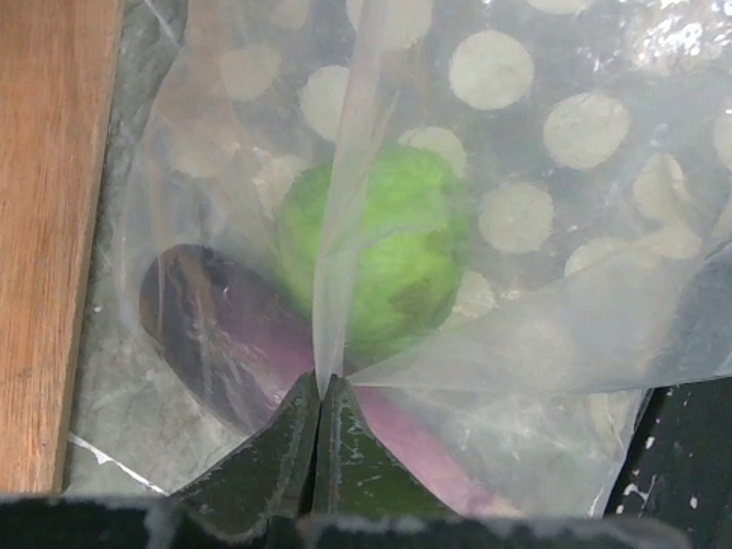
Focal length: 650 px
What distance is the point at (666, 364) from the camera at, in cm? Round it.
28

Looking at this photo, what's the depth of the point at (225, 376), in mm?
244

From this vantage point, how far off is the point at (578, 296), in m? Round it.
0.27

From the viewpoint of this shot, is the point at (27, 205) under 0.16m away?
no

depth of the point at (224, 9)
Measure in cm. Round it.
29

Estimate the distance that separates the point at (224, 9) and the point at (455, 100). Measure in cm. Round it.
11

